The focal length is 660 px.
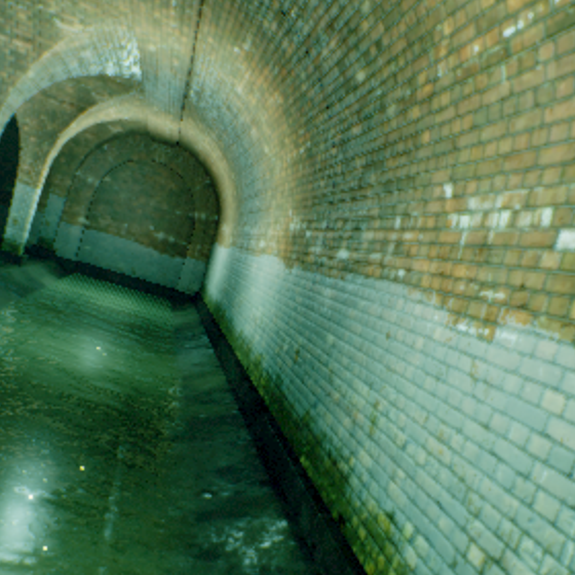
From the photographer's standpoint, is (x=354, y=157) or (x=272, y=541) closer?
(x=272, y=541)

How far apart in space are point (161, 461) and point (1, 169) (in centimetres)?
1662

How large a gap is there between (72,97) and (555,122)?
1346 centimetres

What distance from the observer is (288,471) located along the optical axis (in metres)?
5.36

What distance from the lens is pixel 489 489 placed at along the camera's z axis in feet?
9.03

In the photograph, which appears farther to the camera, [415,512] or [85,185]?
[85,185]

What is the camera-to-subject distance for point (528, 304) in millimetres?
2880

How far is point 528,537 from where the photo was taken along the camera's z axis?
2.42 metres

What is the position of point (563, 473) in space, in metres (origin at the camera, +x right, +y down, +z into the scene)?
(1.01, 0.69, 2.34)

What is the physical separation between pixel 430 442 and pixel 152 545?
86.5 inches

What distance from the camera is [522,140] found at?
10.6 ft

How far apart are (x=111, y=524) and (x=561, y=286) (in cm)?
349

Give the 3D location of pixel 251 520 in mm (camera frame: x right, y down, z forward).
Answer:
(-268, 1776, 4821)

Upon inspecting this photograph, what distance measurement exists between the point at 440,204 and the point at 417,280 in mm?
484

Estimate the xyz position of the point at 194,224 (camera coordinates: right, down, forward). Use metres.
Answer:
(-2.94, -1.87, 21.12)

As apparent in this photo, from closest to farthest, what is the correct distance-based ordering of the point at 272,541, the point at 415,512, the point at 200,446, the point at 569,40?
the point at 569,40
the point at 415,512
the point at 272,541
the point at 200,446

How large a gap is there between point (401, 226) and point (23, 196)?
507 inches

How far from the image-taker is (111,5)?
29.6ft

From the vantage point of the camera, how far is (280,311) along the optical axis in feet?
26.4

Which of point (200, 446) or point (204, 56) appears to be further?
point (204, 56)

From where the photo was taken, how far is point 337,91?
6.24 m

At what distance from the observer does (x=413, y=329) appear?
13.2ft

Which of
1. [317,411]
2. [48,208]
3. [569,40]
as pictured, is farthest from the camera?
[48,208]
